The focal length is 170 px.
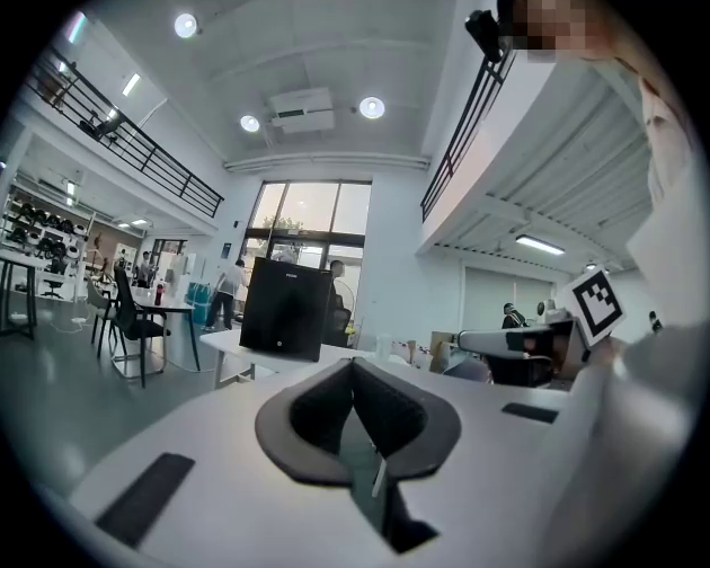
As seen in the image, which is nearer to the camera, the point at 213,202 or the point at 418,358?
the point at 418,358

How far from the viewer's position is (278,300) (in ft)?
2.65

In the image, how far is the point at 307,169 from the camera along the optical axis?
13.639 ft

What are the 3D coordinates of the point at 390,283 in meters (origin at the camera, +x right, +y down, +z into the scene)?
(0.785, -0.011, 3.708)

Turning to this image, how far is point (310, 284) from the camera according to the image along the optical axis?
2.774 ft

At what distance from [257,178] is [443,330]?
264.64 inches

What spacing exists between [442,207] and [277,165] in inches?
186.65

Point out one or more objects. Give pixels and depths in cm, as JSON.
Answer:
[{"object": "fridge", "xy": [284, 310], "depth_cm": 81.0}]

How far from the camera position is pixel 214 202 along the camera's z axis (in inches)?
155.73

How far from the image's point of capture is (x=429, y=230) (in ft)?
9.23

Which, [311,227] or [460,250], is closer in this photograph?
[460,250]

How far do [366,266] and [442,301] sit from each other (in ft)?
6.18

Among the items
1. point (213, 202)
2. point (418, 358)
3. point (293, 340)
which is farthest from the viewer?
point (213, 202)

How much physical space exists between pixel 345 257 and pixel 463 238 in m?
2.71

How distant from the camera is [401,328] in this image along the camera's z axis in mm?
3560

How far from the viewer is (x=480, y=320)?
11.512ft

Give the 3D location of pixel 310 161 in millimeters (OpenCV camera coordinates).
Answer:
(-1245, -3434, 4033)

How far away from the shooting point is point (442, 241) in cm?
343.5
